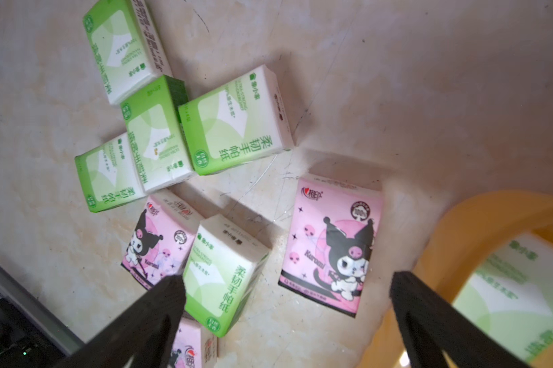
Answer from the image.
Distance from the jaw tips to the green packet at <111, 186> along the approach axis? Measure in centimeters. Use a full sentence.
Only counting the approach direction, the green packet at <111, 186> is forward of the fingertip plane by 10.5 centimeters.

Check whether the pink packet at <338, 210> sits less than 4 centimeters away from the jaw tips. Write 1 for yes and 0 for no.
0

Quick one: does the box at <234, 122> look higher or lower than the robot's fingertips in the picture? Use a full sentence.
In the picture, the box at <234, 122> appears higher than the robot's fingertips.

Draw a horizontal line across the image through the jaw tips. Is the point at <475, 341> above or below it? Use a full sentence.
In the image, the point at <475, 341> is below the jaw tips.

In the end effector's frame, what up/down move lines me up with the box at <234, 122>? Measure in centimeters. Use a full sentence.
The up/down offset of the box at <234, 122> from the tool axis, in the gripper frame, is 4.3 centimeters up.

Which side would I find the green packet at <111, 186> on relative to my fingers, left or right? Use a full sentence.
Measured against the claw, the green packet at <111, 186> lies left.

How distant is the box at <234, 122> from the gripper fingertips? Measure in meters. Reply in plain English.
Straight-line range from the fingertips to the box at <234, 122>: 0.102 meters.

